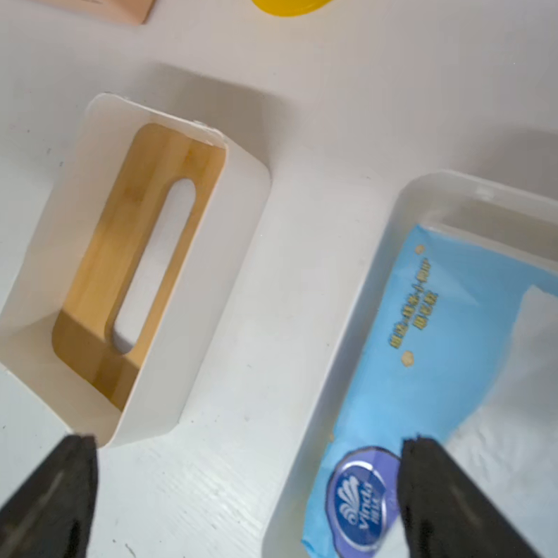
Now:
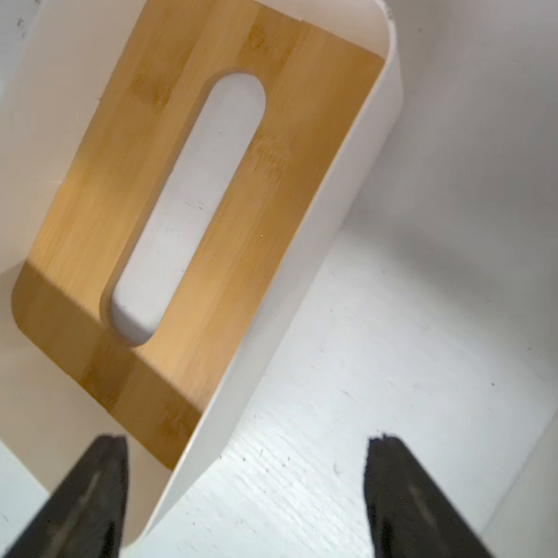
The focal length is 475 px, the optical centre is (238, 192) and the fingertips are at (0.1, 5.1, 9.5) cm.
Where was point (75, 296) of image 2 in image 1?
[89, 327]
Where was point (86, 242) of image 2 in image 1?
[97, 289]
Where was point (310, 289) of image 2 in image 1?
[226, 304]
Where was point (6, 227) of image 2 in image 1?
[48, 283]
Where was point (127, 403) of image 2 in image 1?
[120, 392]
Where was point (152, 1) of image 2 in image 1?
[134, 143]
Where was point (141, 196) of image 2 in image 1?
[129, 257]
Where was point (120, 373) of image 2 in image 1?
[116, 373]
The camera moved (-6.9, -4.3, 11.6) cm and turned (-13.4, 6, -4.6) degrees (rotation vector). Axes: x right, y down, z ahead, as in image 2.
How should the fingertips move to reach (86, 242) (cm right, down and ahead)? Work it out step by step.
Match in image 1: (97, 289)
Lens distortion: small, but non-square pixels can throw off triangulation
Depth by eye ~ 21.3 cm
Right of the camera = (x - centre x) * depth / focal length = (86 - 238) * 21.3 / 475 = -6.8 cm
Down from the camera = (y - centre y) * depth / focal length = (242 - 192) * 21.3 / 475 = 2.2 cm
Offset = (right, down, depth) - fingertips = (-6.8, 2.2, 21.3) - (0.1, 5.1, 9.5) = (-6.9, -2.9, 11.8) cm
Would the fingertips close on that exact spot? no
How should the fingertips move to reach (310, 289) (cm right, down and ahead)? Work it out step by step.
Match in image 1: (226, 304)
Lens distortion: small
With the camera's turn undone = (226, 304) rotated by (13.4, -6, 4.6) degrees = (172, 188)
Disparity in x = 172 - 310 = -138 px
Pixels from centre = 172 - 238 = -66 px
Depth = (focal length * move right - pixels from centre * move ahead) / disparity = (475 * (-6.9) - (-66) * 11.6) / (-138) = (-3277.5 - (-765.6)) / (-138) = -2511.9 / (-138) = 18.2 cm
Right of the camera ~ 2.7 cm
Down from the camera ~ 3.5 cm
Offset = (right, down, depth) - fingertips = (2.7, 3.5, 18.2) - (0.1, 5.1, 9.5) = (2.6, -1.6, 8.7) cm
Would the fingertips close on that exact spot? no
